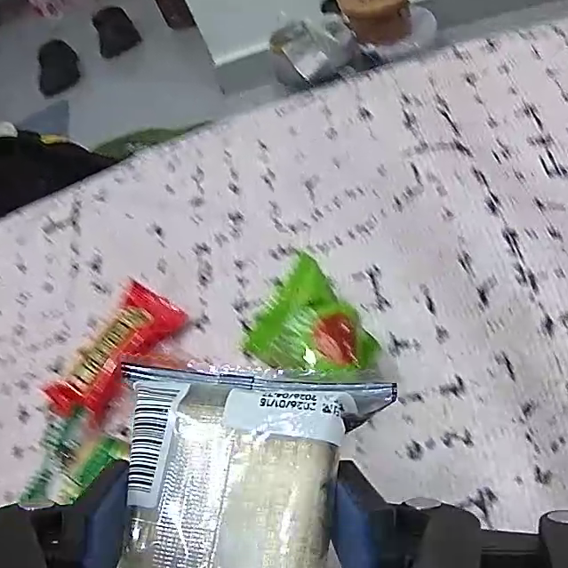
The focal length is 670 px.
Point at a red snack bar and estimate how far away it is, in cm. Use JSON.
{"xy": [147, 320], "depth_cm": 30.3}
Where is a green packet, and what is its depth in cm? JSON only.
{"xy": [304, 328], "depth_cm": 23.8}
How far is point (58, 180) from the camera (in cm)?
112.7
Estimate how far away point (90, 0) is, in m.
2.15
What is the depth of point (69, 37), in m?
1.98
